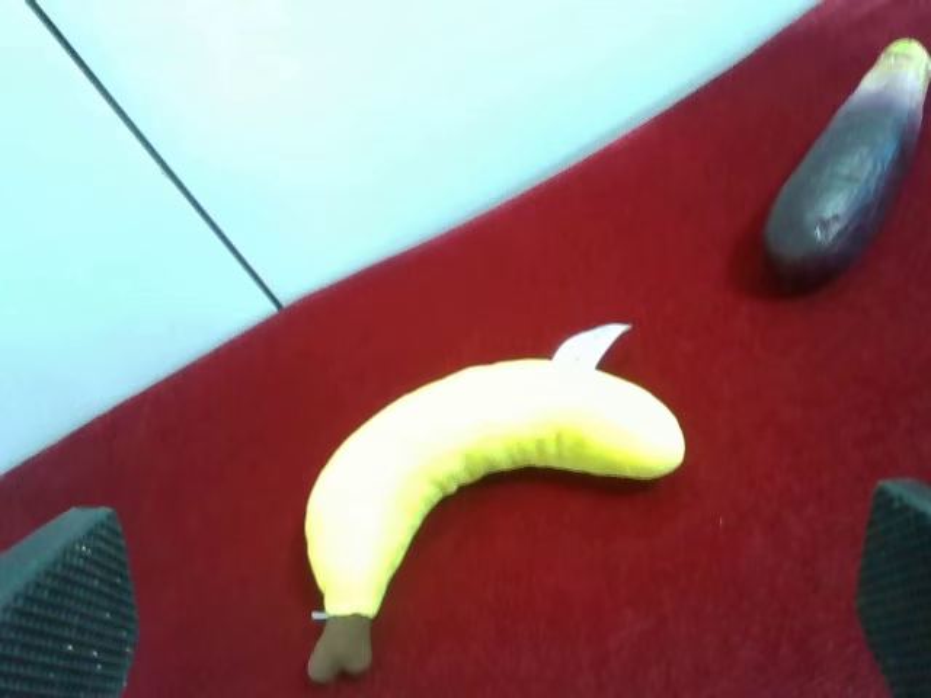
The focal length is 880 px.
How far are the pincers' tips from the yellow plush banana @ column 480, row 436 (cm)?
25.2 centimeters

